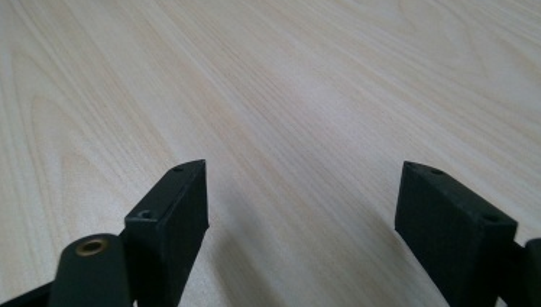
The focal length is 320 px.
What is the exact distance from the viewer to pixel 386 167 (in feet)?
0.394

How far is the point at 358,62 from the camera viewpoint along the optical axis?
147 millimetres

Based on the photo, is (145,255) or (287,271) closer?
(145,255)

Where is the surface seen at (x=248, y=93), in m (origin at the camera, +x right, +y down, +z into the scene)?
(-0.010, -0.027, 0.143)

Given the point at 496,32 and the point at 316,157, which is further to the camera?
the point at 496,32

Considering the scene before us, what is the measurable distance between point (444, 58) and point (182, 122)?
12.2cm

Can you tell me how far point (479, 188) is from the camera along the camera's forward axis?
11.3cm

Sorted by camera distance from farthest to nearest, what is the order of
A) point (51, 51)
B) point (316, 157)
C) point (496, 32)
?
point (51, 51) > point (496, 32) > point (316, 157)

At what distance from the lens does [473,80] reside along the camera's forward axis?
13.6 centimetres

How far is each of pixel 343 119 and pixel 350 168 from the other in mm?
23

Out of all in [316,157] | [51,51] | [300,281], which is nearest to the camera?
[300,281]

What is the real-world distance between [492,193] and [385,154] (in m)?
0.039

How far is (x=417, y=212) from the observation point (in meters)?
0.082

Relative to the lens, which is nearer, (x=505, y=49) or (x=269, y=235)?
(x=269, y=235)

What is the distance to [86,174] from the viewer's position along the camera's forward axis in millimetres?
130

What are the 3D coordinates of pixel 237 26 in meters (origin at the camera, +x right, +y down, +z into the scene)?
(-0.017, -0.067, 0.166)

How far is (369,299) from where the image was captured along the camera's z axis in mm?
98

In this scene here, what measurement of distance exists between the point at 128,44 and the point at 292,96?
9.5cm

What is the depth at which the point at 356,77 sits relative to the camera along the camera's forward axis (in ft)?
0.468

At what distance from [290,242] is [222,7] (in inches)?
5.26

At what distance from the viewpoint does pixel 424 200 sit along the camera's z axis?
7.9cm

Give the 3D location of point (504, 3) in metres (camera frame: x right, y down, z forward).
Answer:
(0.118, -0.075, 0.158)

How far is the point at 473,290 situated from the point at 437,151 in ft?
0.219
